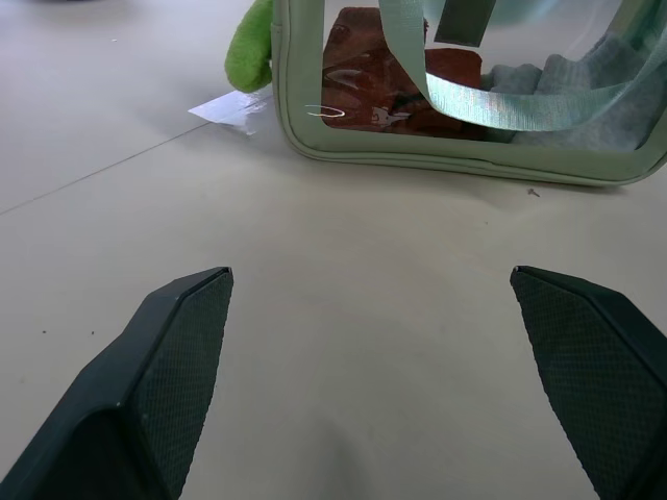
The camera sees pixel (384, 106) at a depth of 24.6 cm.
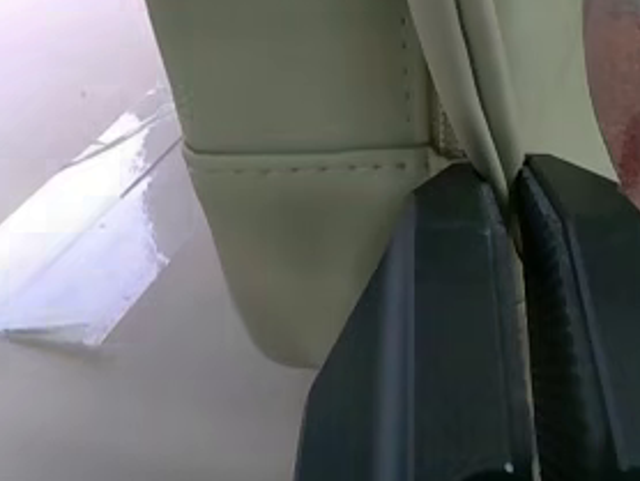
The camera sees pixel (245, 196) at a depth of 12.5 cm.
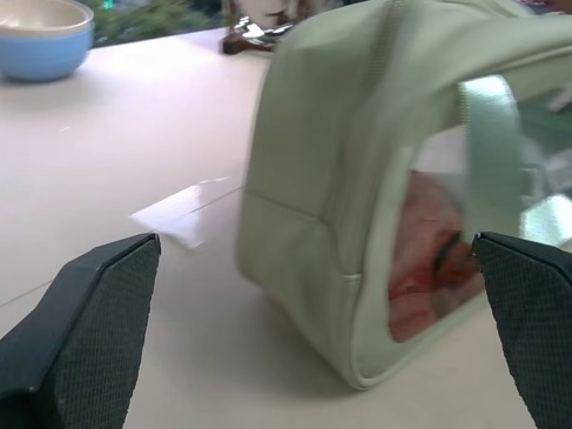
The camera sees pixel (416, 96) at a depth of 16.2 cm.
